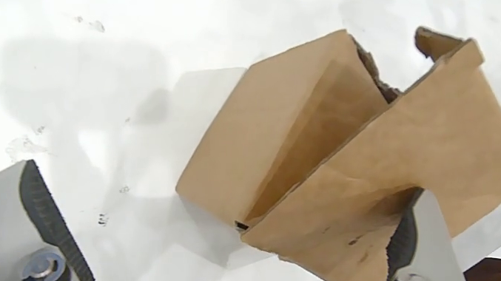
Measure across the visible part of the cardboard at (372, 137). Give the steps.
Physical size ≈ 9.1 cm
Edge pixels: (243, 239), (480, 53)
Size in pixels = √((480 − 243)² + (239 − 53)²) = 301 px
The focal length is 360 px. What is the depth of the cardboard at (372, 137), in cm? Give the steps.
Distance from the camera = focal length × physical size / size in pixels = 360 × 9.1 / 301 = 10.9 cm
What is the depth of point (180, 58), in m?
0.180
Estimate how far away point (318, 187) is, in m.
0.107
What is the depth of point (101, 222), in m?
0.174
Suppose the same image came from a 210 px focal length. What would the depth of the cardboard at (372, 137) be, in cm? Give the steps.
Distance from the camera = focal length × physical size / size in pixels = 210 × 9.1 / 301 = 6.3 cm
